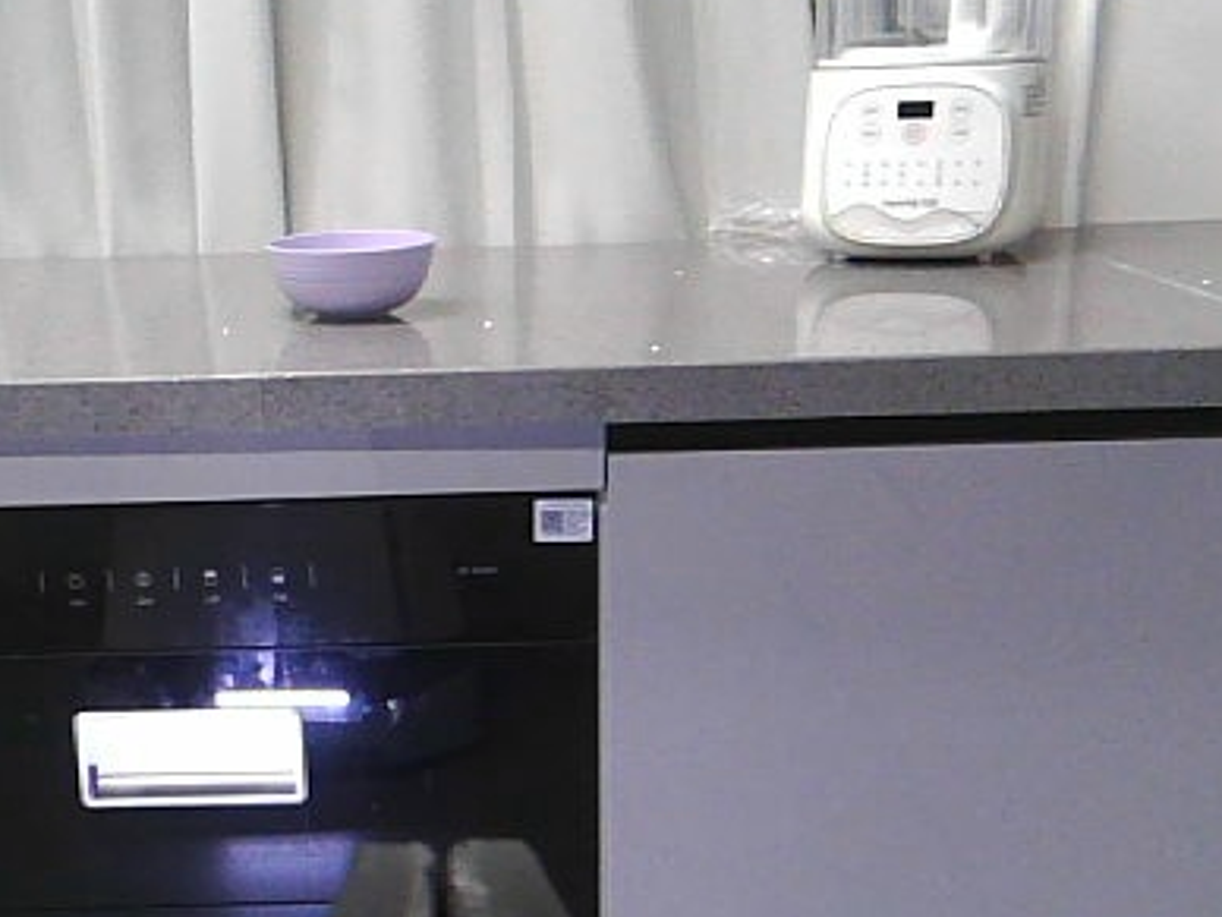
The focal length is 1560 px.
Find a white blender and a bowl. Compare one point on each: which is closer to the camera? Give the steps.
White blender: pixel (927, 127), depth: about 133.2 cm
Bowl: pixel (338, 272), depth: about 119.3 cm
Compare the depths: 119.3 < 133.2
Closer: bowl
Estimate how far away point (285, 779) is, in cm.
111.0
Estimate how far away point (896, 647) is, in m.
1.06
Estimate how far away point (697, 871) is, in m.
1.13
